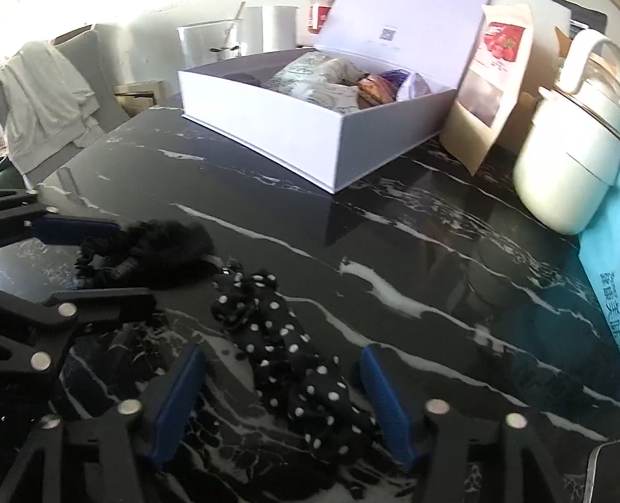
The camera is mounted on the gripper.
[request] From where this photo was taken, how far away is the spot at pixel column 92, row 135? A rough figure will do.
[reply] 0.67 meters
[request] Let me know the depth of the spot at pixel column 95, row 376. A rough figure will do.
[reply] 0.10 meters
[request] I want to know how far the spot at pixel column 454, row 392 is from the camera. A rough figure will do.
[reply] 0.11 meters
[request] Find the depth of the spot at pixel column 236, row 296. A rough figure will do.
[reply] 0.12 meters
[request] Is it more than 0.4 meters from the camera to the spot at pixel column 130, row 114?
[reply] yes
